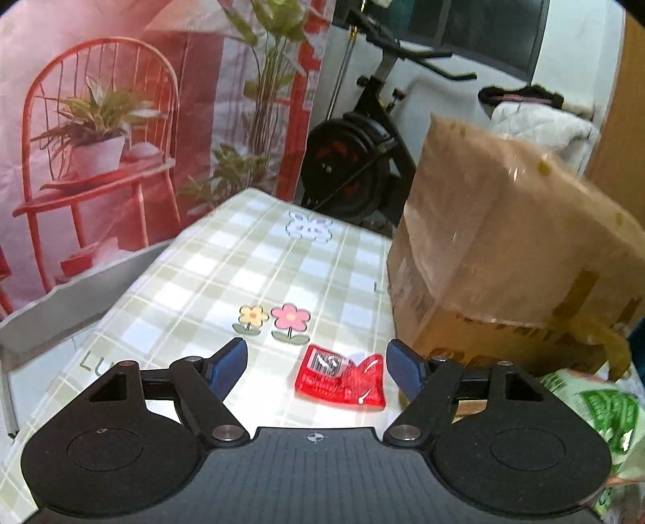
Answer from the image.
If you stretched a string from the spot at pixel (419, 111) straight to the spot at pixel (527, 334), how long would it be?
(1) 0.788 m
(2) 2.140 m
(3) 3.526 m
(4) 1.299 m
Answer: 4
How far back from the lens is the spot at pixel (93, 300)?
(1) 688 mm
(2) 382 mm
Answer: 1
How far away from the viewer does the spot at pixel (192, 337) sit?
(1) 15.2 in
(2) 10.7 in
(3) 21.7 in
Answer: 2
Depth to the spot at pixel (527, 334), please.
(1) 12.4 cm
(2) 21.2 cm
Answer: 2
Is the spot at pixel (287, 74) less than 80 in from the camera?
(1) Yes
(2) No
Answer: 1
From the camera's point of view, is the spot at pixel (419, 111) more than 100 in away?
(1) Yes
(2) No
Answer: 2
